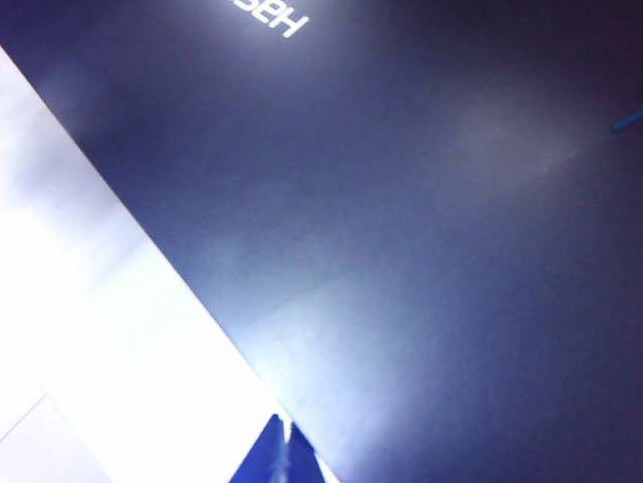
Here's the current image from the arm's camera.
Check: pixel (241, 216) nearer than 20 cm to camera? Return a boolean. true
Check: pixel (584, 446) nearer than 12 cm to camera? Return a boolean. true
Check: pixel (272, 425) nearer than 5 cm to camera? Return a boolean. false
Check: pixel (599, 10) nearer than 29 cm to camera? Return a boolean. true
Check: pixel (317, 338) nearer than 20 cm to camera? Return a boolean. true
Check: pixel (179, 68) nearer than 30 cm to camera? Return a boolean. true
